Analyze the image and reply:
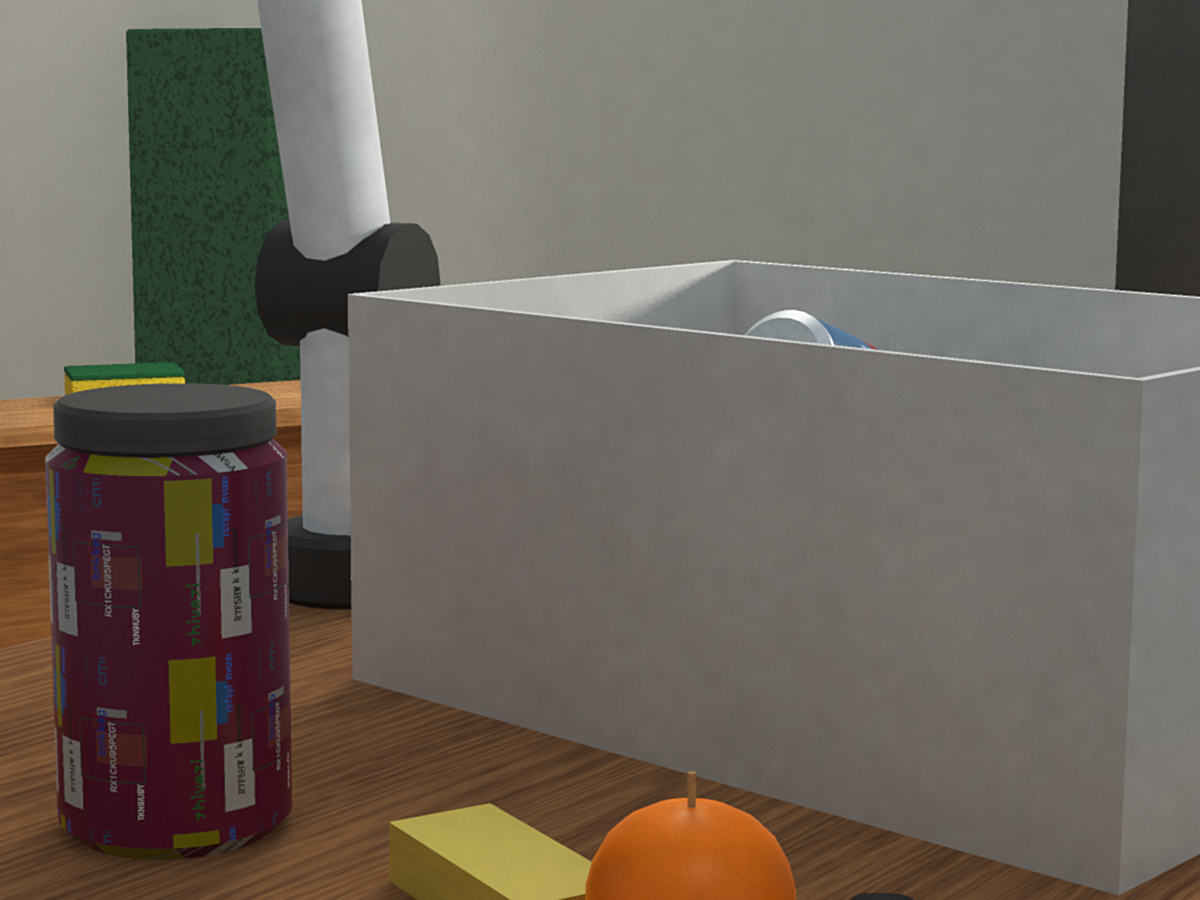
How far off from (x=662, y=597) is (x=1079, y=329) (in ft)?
0.888

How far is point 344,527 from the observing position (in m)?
1.121

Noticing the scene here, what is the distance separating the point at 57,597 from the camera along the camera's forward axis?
29.78 inches

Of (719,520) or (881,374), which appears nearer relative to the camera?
(881,374)

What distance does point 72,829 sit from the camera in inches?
30.14

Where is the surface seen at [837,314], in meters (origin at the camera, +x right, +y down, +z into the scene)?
(0.117, -0.067, 1.101)

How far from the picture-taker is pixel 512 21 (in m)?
3.644

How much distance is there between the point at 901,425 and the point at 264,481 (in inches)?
8.59

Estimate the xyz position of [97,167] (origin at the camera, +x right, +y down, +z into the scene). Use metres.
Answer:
(-0.750, -0.422, 3.342)

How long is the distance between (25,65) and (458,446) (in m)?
2.533

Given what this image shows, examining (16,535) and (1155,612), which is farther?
(16,535)

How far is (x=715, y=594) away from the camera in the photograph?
83.6cm

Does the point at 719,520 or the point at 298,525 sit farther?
the point at 298,525

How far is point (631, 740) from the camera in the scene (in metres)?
0.875

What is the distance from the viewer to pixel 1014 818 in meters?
0.757

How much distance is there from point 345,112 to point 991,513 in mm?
448

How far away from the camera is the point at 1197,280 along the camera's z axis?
1962 millimetres
